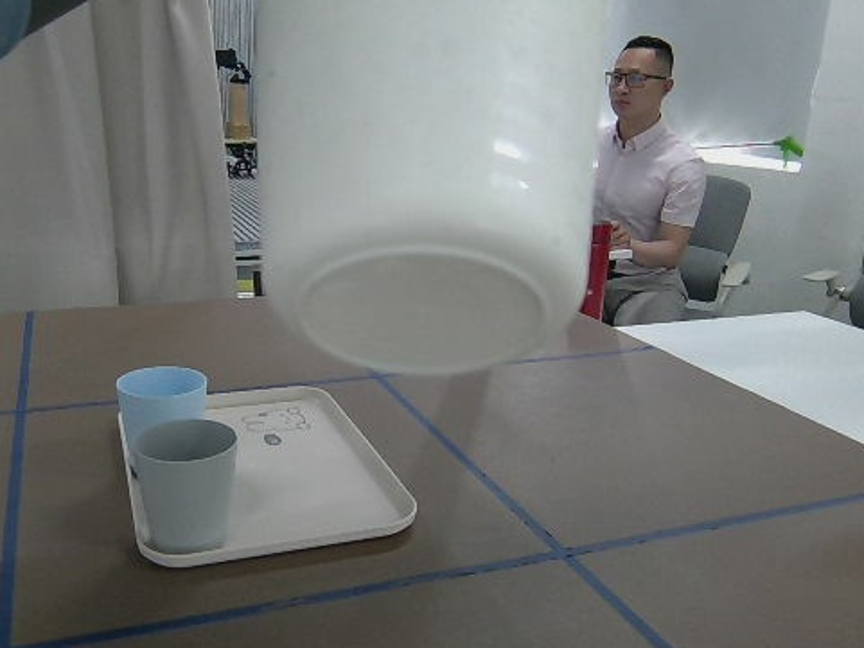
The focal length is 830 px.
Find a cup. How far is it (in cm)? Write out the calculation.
Position in the image: (194, 523)
Edges: (184, 420), (184, 551)
Size in the image = 551 - 420 = 131 px
Actual size ≈ 9.9 cm
Depth = focal length · actual size / size in the image = 830 · 9.9 / 131 = 62.7 cm
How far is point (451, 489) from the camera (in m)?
0.726
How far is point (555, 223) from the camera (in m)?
0.151
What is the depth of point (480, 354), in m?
0.180
